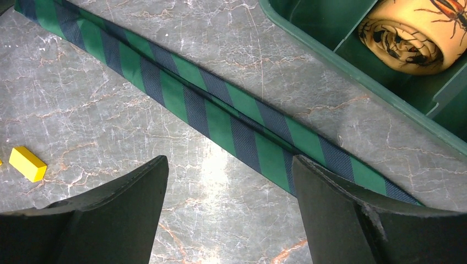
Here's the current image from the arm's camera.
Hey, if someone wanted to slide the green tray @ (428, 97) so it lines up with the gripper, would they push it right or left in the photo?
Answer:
left
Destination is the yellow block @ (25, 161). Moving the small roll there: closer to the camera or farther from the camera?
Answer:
farther
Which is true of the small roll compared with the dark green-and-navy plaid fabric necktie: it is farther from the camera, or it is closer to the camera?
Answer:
closer
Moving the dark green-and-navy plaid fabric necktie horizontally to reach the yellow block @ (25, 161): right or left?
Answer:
left
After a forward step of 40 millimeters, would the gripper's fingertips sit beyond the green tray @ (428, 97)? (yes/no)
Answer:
yes
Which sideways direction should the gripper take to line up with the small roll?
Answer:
right
